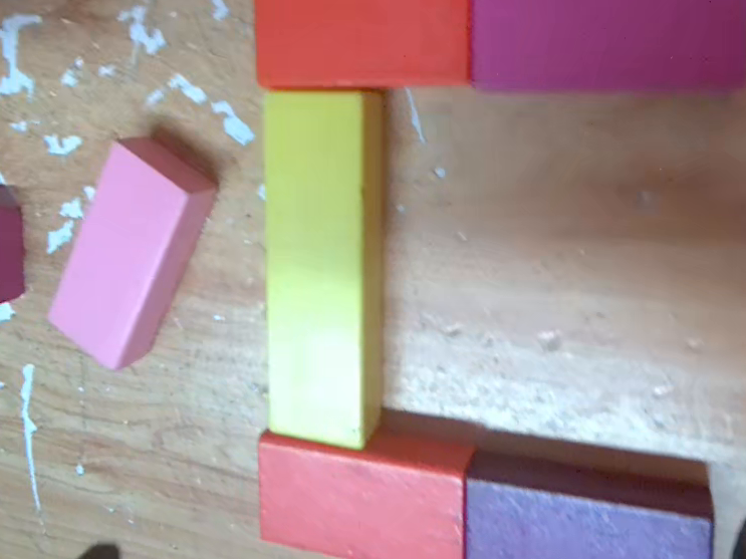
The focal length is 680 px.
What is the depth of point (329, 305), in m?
0.181
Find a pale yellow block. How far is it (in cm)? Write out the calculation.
Pixel: (323, 267)
Edge pixels: (323, 92), (328, 445)
Size in pixels = √((328 − 323)² + (445 − 92)²) = 353 px
Physical size ≈ 8.9 cm
Depth = focal length × physical size / size in pixels = 680 × 8.9 / 353 = 17.1 cm
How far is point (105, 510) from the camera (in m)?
0.231
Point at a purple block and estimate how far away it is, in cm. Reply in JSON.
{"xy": [588, 541], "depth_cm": 16.5}
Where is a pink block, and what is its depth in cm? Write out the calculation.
Pixel: (132, 252)
Edge pixels: (87, 353), (178, 140)
Size in pixels = √((178 − 87)² + (353 − 140)²) = 232 px
Physical size ≈ 6.7 cm
Depth = focal length × physical size / size in pixels = 680 × 6.7 / 232 = 19.6 cm
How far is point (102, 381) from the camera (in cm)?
22.6
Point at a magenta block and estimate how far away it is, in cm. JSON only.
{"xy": [611, 18], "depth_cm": 15.0}
